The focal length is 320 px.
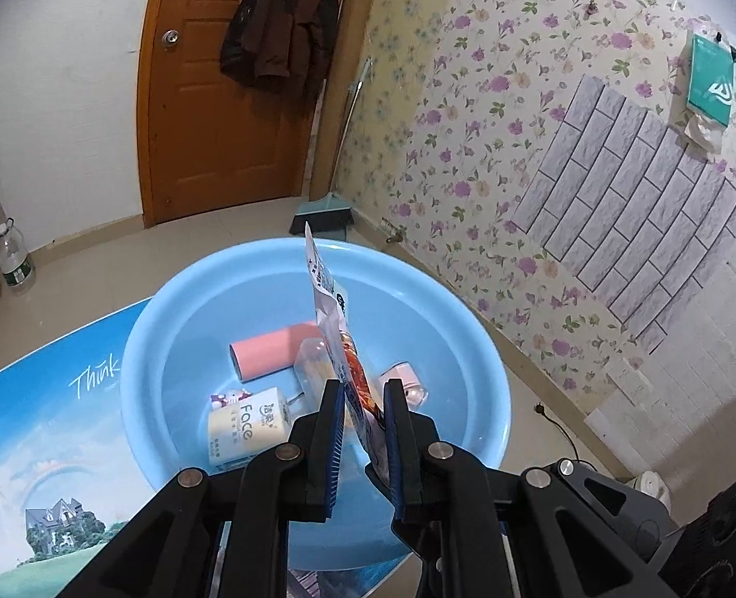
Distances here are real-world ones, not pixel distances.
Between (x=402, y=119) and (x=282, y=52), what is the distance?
57.6 cm

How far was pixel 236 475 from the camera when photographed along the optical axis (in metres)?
0.07

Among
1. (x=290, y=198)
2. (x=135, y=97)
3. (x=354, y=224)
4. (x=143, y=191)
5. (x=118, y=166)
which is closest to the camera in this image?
(x=135, y=97)

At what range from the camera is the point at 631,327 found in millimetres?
746

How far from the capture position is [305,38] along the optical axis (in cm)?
96.5

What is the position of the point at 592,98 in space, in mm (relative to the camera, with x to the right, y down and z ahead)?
(662, -596, 625)

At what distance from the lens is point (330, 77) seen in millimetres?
1253

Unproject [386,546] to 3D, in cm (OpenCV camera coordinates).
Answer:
(0.9, 11.1, 11.2)

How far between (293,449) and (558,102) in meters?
1.09

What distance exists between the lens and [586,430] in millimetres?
916

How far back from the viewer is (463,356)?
0.24 metres

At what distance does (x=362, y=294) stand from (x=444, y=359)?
0.314 ft

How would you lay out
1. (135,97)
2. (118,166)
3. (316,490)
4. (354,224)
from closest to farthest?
1. (316,490)
2. (135,97)
3. (118,166)
4. (354,224)

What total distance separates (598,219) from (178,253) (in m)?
1.57

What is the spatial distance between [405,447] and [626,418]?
3.968 ft

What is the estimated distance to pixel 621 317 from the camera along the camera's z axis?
767mm

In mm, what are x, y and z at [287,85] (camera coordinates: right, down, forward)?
(-339, -914, 1112)

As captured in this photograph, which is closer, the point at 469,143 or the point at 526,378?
the point at 469,143

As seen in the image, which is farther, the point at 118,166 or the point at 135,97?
the point at 118,166

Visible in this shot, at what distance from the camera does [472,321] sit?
0.807 ft

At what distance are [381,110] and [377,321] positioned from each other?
1290 millimetres

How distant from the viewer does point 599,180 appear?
28.09 inches

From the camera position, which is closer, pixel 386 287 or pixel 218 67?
pixel 386 287
